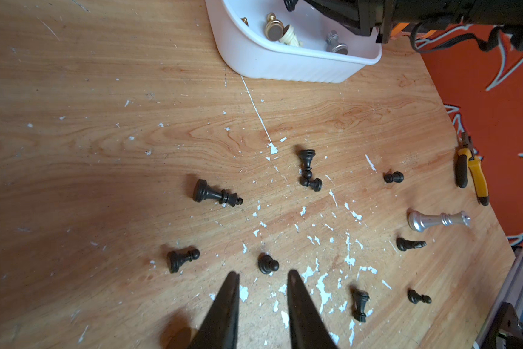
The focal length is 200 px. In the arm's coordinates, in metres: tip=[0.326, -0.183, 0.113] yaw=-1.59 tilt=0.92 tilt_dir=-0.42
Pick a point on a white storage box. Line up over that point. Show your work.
White storage box: at (260, 58)
Where the gripper would land: (213, 264)
Error right in the picture ~ 0.022 m
Error up in the picture ~ 0.184 m
Picture right, in the arm's axes = (cos(yaw), sin(yaw)) = (cos(-1.59), sin(-1.59)) = (-0.019, -1.000)
Picture up, in the arm's axes = (-sin(yaw), cos(yaw)) = (1.000, -0.019)
Move = error right * picture right + error up * picture up = 0.022 * (-0.019, -1.000) + 0.184 * (1.000, -0.019) = (0.184, -0.025) m
New position = tip + move = (0.326, -0.183) + (0.184, -0.025) = (0.510, -0.208) m
Distance to move = sqrt(0.184**2 + (-0.025)**2) = 0.186 m
Lined up to begin with (within 0.02 m)? 0.186 >= 0.02, so no
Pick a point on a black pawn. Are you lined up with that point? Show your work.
Black pawn: at (415, 297)
Where the gripper would land: (213, 264)
Error right in the picture ~ 0.274 m
Error up in the picture ~ -0.049 m
Picture right, in the arm's axes = (cos(yaw), sin(yaw)) = (cos(-1.59), sin(-1.59)) = (-0.019, -1.000)
Picture up, in the arm's axes = (-sin(yaw), cos(yaw)) = (1.000, -0.019)
Move = error right * picture right + error up * picture up = 0.274 * (-0.019, -1.000) + (-0.049) * (1.000, -0.019) = (-0.054, -0.273) m
New position = tip + move = (0.326, -0.183) + (-0.054, -0.273) = (0.272, -0.456) m
Distance to move = sqrt((-0.054)**2 + (-0.273)**2) = 0.278 m
Lined up (within 0.02 m)? 0.278 >= 0.02, so no
